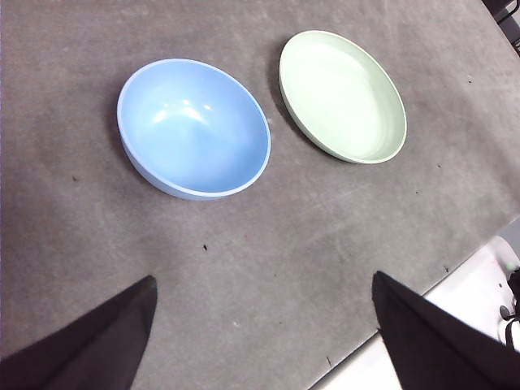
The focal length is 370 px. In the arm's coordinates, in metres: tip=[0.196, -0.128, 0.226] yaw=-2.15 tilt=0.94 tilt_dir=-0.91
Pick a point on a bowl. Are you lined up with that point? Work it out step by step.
Bowl: at (192, 127)
Spot straight below the gripper: (161, 354)
Gap right in the image ≈ 0.000 m
Gap up in the image ≈ 0.209 m
Image right, in the arm's axes = (cos(yaw), sin(yaw)) = (cos(-2.15), sin(-2.15)) = (-0.547, -0.837)
Image up, in the arm's axes = (-sin(yaw), cos(yaw)) = (0.837, -0.547)
Move = gap right × image right + gap up × image up = 0.000 × (-0.547, -0.837) + 0.209 × (0.837, -0.547) = (0.175, -0.114) m
Goal = tip + move = (0.196, -0.128) + (0.175, -0.114) = (0.371, -0.242) m
Length of the move = √(0.175² + (-0.114)²) = 0.209 m
Lined up (within 0.02 m)? 0.209 ≥ 0.02, so no
